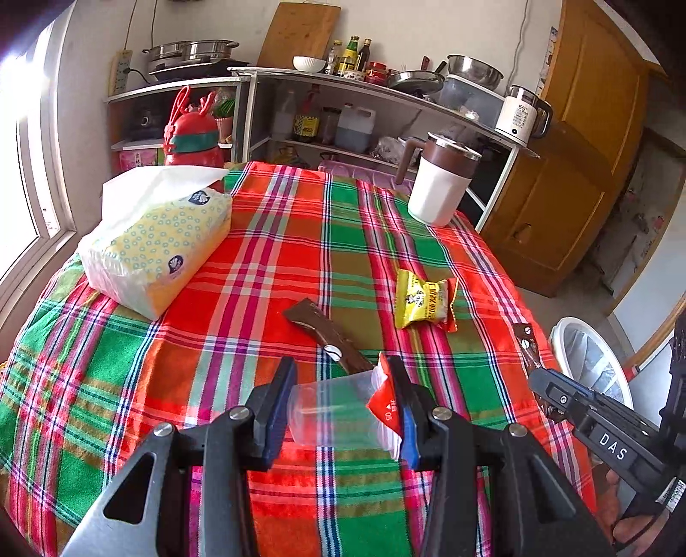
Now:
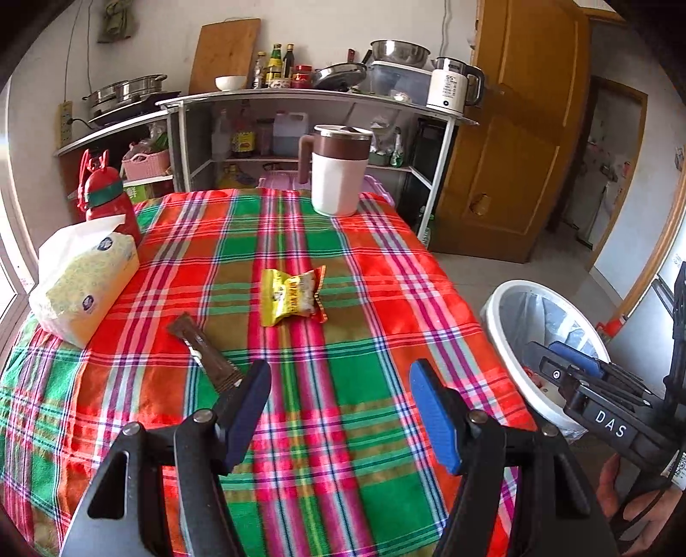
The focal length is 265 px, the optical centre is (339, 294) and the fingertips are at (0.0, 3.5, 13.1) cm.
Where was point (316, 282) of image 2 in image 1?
[449, 293]
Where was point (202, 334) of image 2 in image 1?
[335, 327]
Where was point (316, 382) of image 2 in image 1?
[448, 389]
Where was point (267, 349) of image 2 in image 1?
[402, 352]
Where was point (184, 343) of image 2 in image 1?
[312, 334]
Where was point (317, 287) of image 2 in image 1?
[451, 298]
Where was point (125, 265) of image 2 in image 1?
[219, 228]
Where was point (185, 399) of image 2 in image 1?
[317, 402]
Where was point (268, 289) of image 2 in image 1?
[403, 291]
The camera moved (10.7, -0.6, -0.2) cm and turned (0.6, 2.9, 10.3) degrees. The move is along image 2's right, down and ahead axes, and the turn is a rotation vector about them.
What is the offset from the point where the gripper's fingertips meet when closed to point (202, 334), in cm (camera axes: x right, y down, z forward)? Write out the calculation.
Match in image 1: (335, 327)
Lens distortion: too large to triangulate
Depth ≈ 20.1 cm
Right of the camera ≈ -11.6 cm
Down from the camera ≈ 3.4 cm
From the fingertips = (right, down, depth) − fingertips = (-11.6, 3.4, 20.1) − (0.0, 3.5, 13.1) = (-11.6, -0.1, 7.0) cm
Between the fingers? no
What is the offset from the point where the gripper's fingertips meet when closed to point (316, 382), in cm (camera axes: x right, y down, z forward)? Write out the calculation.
Match in image 1: (448, 389)
Lens distortion: too large to triangulate
Depth ≈ 19.3 cm
Right of the camera ≈ -1.7 cm
Down from the camera ≈ 6.7 cm
From the fingertips = (right, down, depth) − fingertips = (-1.7, 6.7, 19.3) − (0.0, 3.5, 13.1) = (-1.7, 3.2, 6.2) cm
Between the fingers? no
